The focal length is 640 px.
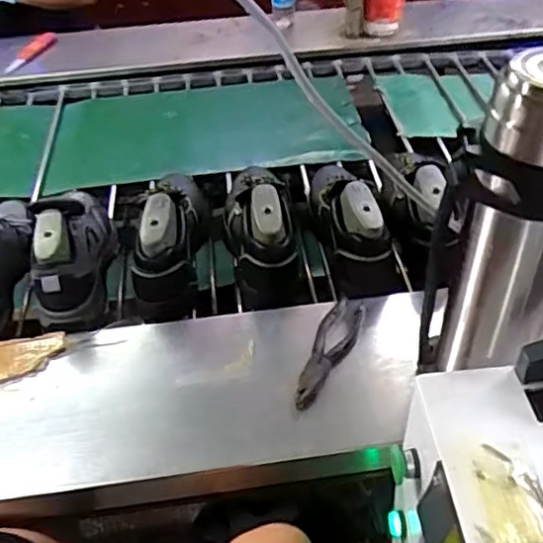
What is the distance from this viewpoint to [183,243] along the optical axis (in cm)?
89.7

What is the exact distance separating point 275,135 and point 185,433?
2.979ft

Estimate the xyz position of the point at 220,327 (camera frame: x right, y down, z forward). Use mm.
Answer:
(-71, 78, 880)

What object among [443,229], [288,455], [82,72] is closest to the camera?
[443,229]

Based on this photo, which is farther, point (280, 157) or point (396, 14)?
point (396, 14)

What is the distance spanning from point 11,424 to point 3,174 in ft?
1.980

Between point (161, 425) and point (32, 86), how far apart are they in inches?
41.24

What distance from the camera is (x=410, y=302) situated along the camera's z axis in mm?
905

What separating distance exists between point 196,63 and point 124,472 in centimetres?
110.8

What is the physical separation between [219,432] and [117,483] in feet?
0.412

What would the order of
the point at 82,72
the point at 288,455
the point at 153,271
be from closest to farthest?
the point at 288,455 < the point at 153,271 < the point at 82,72

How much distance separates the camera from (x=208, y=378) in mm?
809

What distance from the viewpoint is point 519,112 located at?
1.688ft

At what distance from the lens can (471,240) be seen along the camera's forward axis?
61.8 cm

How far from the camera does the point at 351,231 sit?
0.892 m

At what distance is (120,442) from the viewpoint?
0.746 m

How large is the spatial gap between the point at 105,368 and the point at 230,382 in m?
0.166

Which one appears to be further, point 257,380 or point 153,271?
point 153,271

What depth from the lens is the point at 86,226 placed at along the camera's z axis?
38.57 inches

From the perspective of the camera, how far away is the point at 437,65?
1.694 meters

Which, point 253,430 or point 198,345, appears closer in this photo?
point 253,430

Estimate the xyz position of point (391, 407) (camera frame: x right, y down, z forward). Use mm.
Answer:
(143, 164, 755)

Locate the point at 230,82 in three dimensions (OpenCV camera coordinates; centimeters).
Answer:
(-9.6, -45.1, 154.8)
